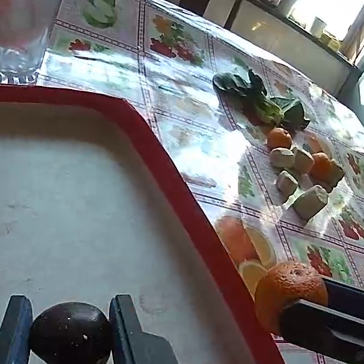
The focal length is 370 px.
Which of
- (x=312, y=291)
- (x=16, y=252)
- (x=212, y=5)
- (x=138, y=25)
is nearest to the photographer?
(x=312, y=291)

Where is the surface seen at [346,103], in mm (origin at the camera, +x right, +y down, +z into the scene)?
(972, -446, 1941)

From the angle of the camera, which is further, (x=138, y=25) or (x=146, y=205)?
(x=138, y=25)

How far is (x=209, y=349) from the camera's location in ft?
0.679

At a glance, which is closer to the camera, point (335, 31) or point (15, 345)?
point (15, 345)

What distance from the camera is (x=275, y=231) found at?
13.48 inches

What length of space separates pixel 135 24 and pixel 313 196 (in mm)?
328

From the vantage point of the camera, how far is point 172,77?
1.546ft

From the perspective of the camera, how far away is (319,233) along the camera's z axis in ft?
1.289

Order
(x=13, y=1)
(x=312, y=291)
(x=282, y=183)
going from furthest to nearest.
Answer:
(x=282, y=183)
(x=13, y=1)
(x=312, y=291)

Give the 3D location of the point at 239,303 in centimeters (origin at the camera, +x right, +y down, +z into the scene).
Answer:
(3.9, 7.3, 22.0)

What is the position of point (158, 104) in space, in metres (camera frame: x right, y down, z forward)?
(-0.024, -0.086, 0.406)

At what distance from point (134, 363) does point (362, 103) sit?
208.9 centimetres

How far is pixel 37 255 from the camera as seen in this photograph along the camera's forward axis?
0.190m

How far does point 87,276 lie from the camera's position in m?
0.199

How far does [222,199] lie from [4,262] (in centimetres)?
20.5

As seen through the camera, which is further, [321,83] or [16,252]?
[321,83]

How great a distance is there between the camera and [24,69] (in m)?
0.299

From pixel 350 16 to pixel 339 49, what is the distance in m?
0.216

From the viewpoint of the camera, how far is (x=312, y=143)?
577mm

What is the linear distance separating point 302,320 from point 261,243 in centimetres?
17.5

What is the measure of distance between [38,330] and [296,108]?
1.800 ft

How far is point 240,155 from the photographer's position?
414 mm
